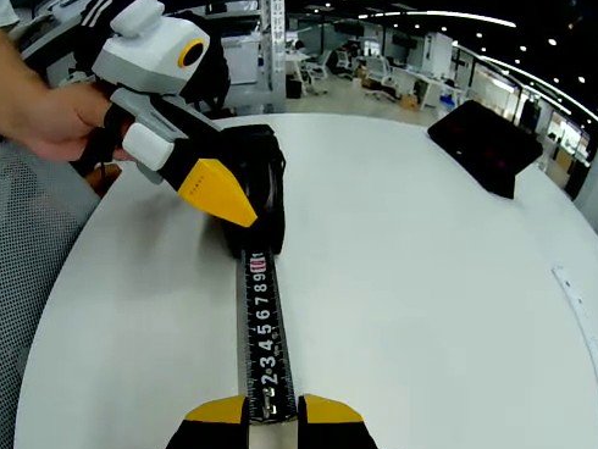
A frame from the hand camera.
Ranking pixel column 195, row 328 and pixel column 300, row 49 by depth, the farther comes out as pixel column 300, row 49.
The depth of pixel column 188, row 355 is 13.4 centimeters.
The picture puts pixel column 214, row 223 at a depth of 23.3 centimeters.
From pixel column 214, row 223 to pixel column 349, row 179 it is 16.1 centimeters.
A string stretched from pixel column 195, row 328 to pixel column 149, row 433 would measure 7.7 centimeters.
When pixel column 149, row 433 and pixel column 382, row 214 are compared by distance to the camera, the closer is pixel column 149, row 433.
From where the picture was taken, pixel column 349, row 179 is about 29.8 centimeters away.
